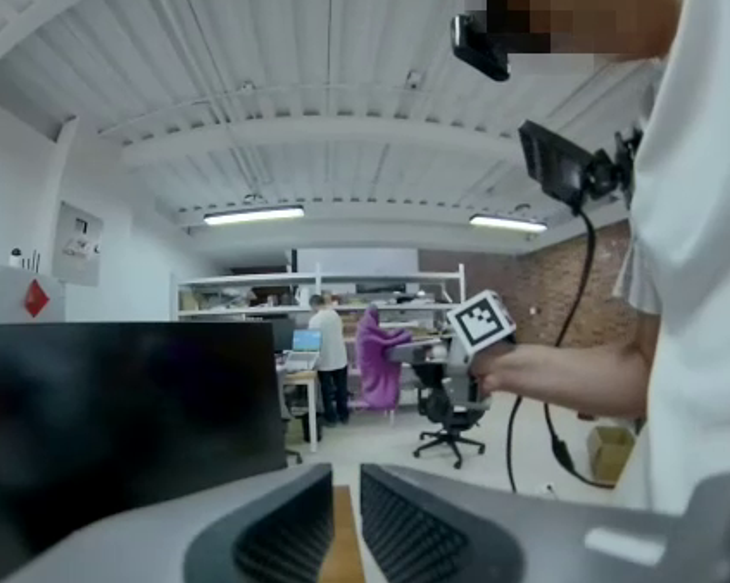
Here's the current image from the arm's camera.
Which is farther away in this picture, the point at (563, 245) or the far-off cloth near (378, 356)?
The point at (563, 245) is further away.

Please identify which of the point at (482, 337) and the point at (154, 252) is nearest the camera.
Looks like the point at (482, 337).

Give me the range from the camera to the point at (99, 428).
Roughly 17.3 cm.

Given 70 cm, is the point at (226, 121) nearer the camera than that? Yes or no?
no

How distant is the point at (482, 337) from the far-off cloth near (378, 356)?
About 15.9 cm.

